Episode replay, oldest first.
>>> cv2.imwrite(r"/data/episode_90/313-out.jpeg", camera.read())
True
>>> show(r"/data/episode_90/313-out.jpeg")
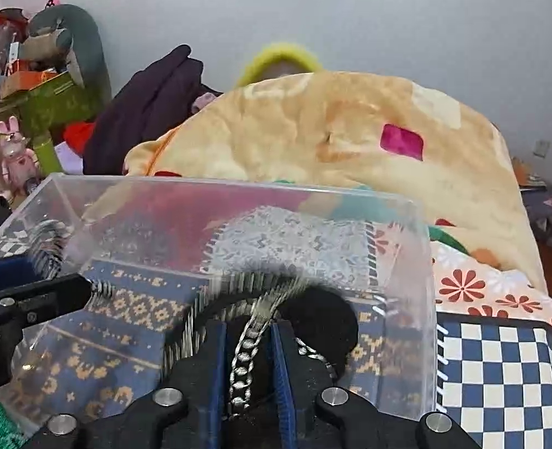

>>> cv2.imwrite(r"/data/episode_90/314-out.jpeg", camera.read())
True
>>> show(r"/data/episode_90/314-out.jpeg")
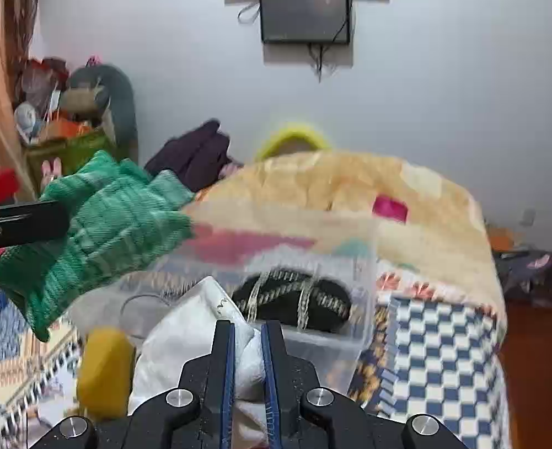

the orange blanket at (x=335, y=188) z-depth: 82.4 cm
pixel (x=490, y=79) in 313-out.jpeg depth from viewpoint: 116.5 cm
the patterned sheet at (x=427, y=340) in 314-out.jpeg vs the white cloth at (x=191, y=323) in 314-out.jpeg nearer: the white cloth
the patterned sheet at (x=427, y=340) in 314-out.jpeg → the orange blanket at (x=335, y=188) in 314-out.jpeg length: 58.2 cm
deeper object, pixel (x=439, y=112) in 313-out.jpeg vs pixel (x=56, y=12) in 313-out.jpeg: pixel (x=56, y=12) in 313-out.jpeg
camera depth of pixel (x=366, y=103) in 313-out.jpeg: 63.7 cm
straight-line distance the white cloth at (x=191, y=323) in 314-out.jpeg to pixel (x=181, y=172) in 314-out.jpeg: 86.2 cm
